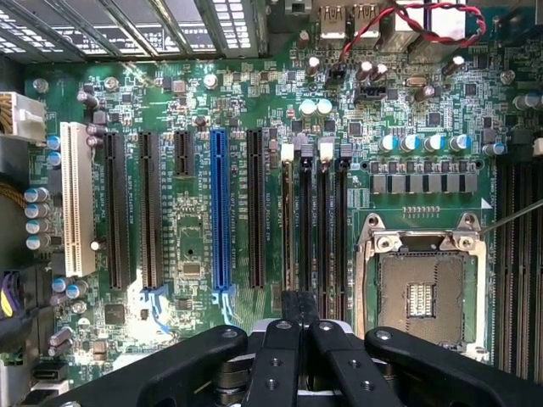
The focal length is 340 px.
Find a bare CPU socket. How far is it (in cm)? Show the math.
Pixel: (421, 287)
Opposite edges: (355, 287), (485, 286)
Span in the image = √((485 - 355)² + (287 - 286)²) = 130 px
Real span ≈ 7.8 cm
Distance = focal length × real span / span in the image = 340 × 7.8 / 130 = 20.4 cm
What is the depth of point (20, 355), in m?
0.18
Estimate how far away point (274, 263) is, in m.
0.20
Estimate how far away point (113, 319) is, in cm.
20.2
